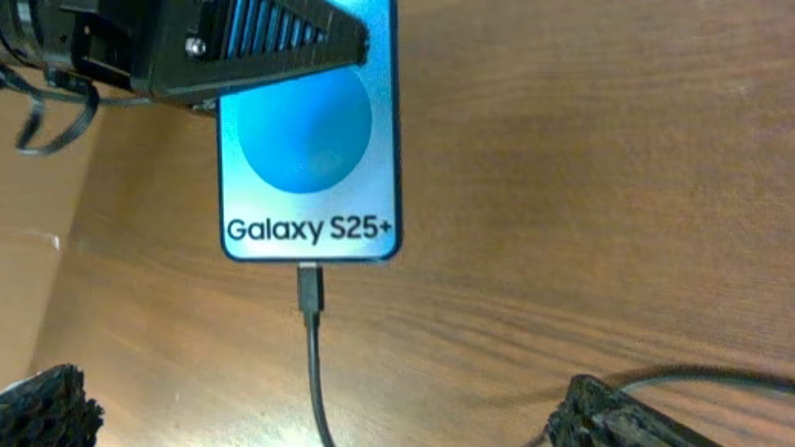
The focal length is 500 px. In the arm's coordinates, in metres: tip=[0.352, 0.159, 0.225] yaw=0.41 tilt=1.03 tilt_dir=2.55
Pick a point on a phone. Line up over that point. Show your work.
Phone: at (310, 135)
Going straight down, the gripper lands at: (632, 405)
Offset right in the picture ~ -0.053 m
Offset up in the picture ~ 0.097 m
Picture right, in the arm's axes = (cos(yaw), sin(yaw)) = (cos(0.41), sin(0.41)) = (0.917, 0.399)
Picture up, in the arm's axes = (-sin(yaw), cos(yaw)) = (-0.399, 0.917)
Move = offset right * picture right + offset up * picture up = -0.053 * (0.917, 0.399) + 0.097 * (-0.399, 0.917) = (-0.087, 0.068) m
Goal = tip + move = (0.352, 0.159) + (-0.087, 0.068) = (0.265, 0.227) m
Distance to move = sqrt((-0.087)**2 + 0.068**2) = 0.110 m
Lined up before the move (within 0.02 m)? 0.110 >= 0.02, so no
